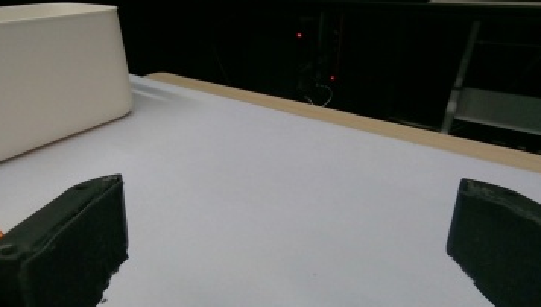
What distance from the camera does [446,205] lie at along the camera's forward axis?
0.30 meters

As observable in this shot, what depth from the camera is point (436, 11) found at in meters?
1.02

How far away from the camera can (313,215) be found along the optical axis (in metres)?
0.29

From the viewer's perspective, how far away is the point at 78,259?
0.215ft

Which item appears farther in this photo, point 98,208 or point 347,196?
point 347,196

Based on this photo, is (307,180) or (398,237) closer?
(398,237)

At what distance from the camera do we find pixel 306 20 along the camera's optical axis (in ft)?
5.19

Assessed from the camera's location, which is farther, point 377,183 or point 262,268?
point 377,183

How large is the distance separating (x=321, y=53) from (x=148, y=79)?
49.60 inches

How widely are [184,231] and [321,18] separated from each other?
1.61 metres

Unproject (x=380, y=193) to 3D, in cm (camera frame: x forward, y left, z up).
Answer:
(31.6, -10.3, -3.8)

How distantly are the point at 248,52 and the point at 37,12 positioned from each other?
1.18 metres

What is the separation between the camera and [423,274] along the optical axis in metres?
0.23

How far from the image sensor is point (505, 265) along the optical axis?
0.08m

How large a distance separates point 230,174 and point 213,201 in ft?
0.16

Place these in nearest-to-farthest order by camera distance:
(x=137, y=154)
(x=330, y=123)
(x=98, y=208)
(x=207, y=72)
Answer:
1. (x=98, y=208)
2. (x=137, y=154)
3. (x=330, y=123)
4. (x=207, y=72)

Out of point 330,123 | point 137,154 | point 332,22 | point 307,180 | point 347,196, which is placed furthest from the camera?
point 332,22

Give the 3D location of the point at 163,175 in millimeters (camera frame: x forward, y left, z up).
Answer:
(345, 114, -23)

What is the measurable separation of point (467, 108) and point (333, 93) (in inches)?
25.73

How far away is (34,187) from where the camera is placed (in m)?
0.33

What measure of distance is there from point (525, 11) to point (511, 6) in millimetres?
35

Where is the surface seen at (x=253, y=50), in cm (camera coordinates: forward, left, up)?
(160.7, 8.7, 49.6)

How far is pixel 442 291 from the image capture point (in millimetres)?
220
